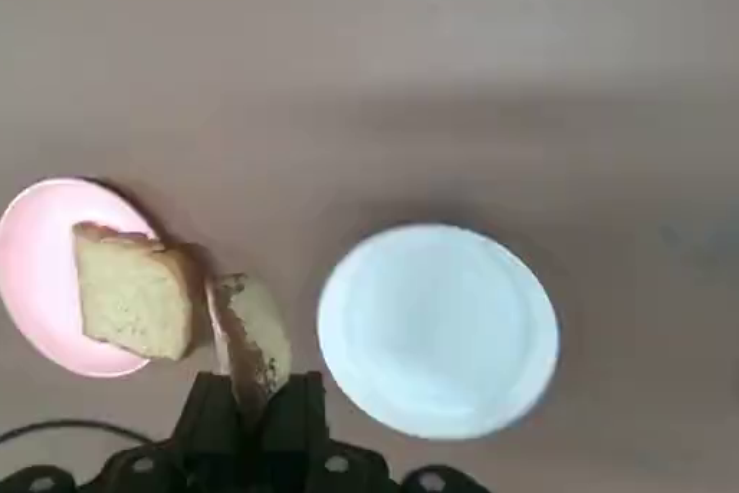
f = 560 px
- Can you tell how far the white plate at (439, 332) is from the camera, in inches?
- 17.9 in.
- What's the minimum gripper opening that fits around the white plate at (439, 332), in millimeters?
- 187 mm.
